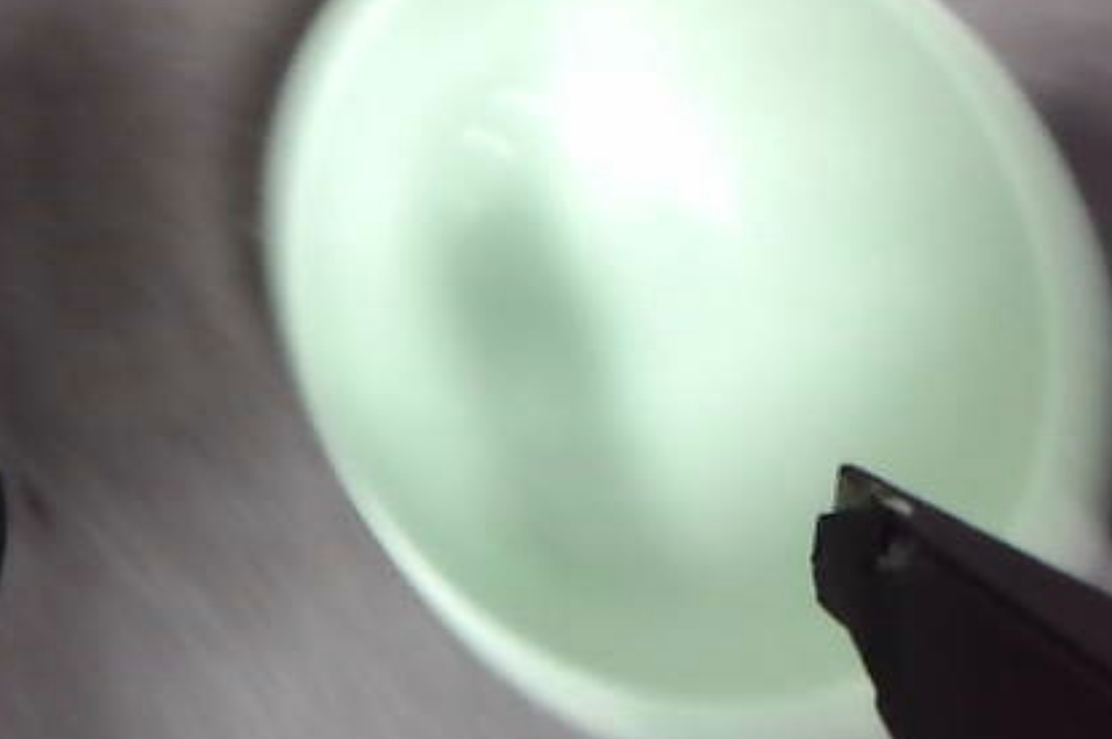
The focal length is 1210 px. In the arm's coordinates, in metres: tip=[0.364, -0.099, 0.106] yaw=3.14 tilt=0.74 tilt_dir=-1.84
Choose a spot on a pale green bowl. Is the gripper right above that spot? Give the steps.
Pale green bowl: pixel (663, 212)
Spot straight below the gripper: (291, 597)
Offset right in the picture: about 0.075 m
Offset up in the picture: about 0.079 m
Picture right, in the arm's axes = (cos(yaw), sin(yaw)) = (cos(3.14), sin(3.14)) = (-1.000, 0.002)
Picture up, in the arm's axes = (-sin(yaw), cos(yaw)) = (-0.002, -1.000)
Move = offset right * picture right + offset up * picture up = 0.075 * (-1.000, 0.002) + 0.079 * (-0.002, -1.000) = (-0.075, -0.079) m
New position = tip + move = (0.364, -0.099) + (-0.075, -0.079) = (0.289, -0.178) m
Length of the move = sqrt((-0.075)^2 + (-0.079)^2) = 0.109 m
Lined up (within 0.02 m)? 0.109 >= 0.02, so no
